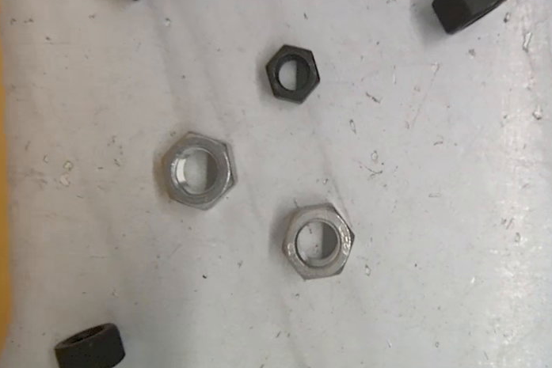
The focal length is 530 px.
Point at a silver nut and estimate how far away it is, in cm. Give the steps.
Position in the image: (194, 193)
Endpoints: (162, 160), (235, 182)
Apparent size = sqrt((235 - 162)^2 + (182 - 160)^2) = 76 px
Actual size ≈ 2.6 cm
Distance from the camera = focal length * actual size / apparent size = 530 * 2.6 / 76 = 18.1 cm
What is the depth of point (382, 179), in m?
0.198
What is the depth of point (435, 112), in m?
0.198
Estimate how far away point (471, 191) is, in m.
0.201
